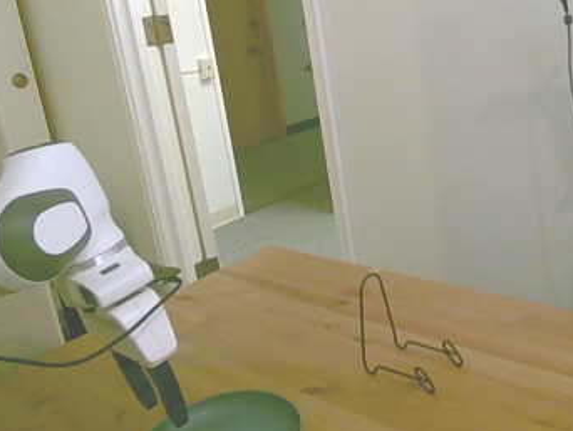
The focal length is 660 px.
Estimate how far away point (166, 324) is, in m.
0.706
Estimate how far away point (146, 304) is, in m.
0.698
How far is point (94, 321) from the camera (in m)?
0.788
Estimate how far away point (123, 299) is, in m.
0.698
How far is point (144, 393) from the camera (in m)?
0.828
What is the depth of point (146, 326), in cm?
69.3
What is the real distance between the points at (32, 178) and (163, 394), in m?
0.279
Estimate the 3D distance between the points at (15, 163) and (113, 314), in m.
0.184
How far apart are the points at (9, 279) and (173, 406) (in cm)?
24.5
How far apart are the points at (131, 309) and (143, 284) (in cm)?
2.9
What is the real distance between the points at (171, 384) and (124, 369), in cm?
9.8
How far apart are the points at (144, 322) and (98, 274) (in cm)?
7.5
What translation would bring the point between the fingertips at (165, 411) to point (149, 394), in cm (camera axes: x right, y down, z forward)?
-2.8, -1.0, 2.9
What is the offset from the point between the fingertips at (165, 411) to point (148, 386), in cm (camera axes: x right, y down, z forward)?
-3.0, -2.1, 2.8
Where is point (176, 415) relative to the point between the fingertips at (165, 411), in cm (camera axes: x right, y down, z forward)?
2.6, -1.1, -4.1
